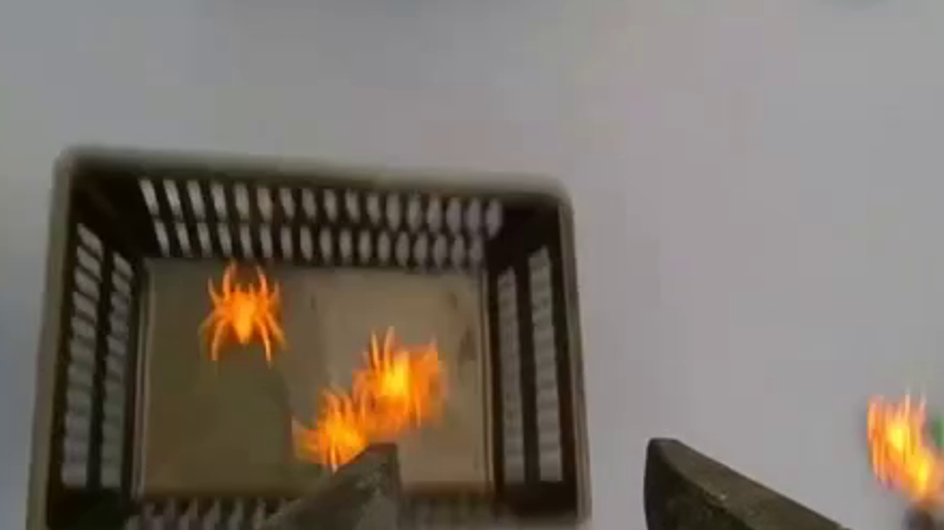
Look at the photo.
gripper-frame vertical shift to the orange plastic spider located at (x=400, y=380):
3.7 centimetres down
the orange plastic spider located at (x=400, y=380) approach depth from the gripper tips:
14.0 centimetres
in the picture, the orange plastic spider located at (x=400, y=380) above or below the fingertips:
above
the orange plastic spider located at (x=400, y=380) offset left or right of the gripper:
3.0 centimetres to the left
